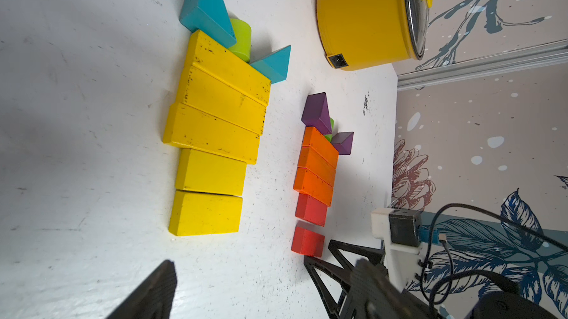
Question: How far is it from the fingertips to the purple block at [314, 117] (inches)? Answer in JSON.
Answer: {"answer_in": 8.9}

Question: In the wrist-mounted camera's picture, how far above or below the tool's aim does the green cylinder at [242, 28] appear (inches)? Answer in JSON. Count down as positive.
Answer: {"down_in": -3.5}

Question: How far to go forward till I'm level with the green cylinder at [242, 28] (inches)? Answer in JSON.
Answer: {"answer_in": 6.6}

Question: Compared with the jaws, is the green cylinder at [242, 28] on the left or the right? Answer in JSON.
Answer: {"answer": "left"}

